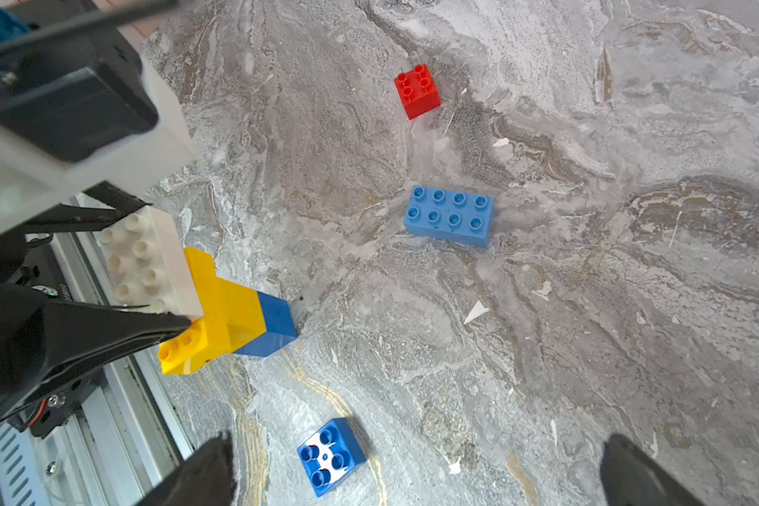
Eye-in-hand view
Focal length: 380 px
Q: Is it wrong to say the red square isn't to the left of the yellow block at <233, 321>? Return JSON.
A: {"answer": "no"}
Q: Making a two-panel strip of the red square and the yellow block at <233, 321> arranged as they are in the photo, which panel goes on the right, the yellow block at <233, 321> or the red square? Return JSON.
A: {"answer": "the red square"}
